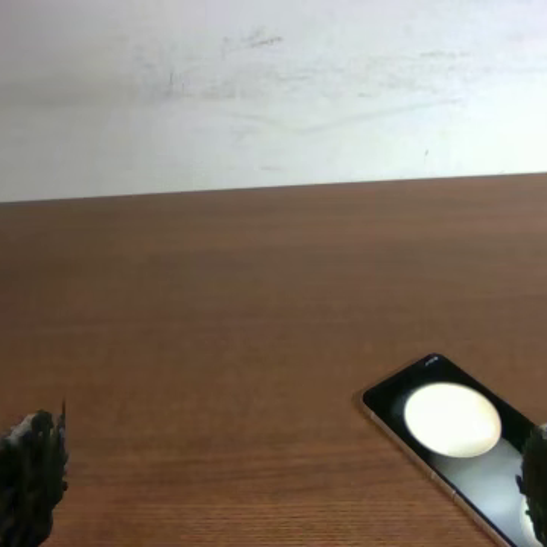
1. How much approach distance remains between the fingertips and the phone?
about 14.4 centimeters
2. Measure the sideways offset of the phone from the jaws.
right 8.8 centimeters
